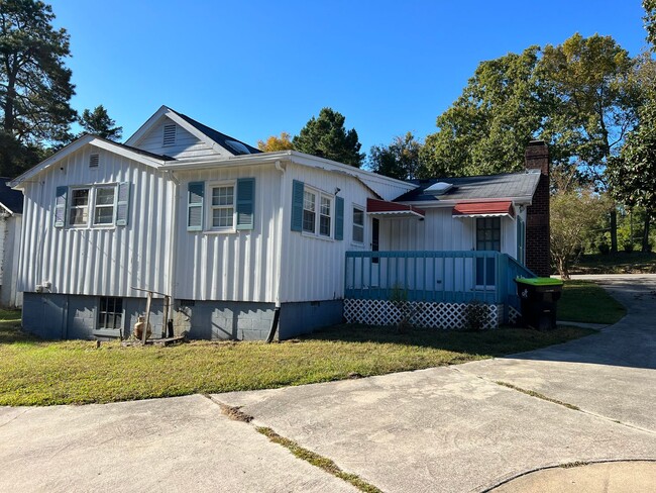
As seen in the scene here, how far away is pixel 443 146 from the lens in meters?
31.8

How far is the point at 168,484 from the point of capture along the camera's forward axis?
10.7ft

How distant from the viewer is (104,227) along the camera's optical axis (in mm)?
10836

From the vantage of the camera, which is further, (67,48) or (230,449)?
(67,48)

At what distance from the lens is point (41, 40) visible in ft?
103

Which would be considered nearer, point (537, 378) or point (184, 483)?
point (184, 483)

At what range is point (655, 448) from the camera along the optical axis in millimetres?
3803

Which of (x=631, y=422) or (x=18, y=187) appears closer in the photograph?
(x=631, y=422)

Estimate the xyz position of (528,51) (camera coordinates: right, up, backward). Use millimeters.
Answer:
(13239, 12905, -30531)

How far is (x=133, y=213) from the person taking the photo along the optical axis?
10578mm

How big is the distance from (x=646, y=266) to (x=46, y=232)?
34.2 meters

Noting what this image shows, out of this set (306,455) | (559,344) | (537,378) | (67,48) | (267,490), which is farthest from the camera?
(67,48)

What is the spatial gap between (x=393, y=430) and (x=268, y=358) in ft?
11.7

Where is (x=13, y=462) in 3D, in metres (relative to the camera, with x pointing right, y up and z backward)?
(-2.57, -1.76, -3.77)

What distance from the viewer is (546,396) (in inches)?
210

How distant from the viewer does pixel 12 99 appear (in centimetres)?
3097

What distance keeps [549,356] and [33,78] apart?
37.1 m

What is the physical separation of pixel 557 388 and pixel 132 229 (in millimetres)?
9012

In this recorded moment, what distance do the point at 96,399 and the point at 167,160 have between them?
6.64 m

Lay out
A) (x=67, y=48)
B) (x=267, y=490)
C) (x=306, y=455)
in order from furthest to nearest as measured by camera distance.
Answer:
(x=67, y=48) > (x=306, y=455) > (x=267, y=490)

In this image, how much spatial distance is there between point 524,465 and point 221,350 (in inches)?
235

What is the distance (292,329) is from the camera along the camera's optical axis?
9.44 m

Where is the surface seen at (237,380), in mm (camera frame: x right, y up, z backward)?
(-1188, -1759, -6078)
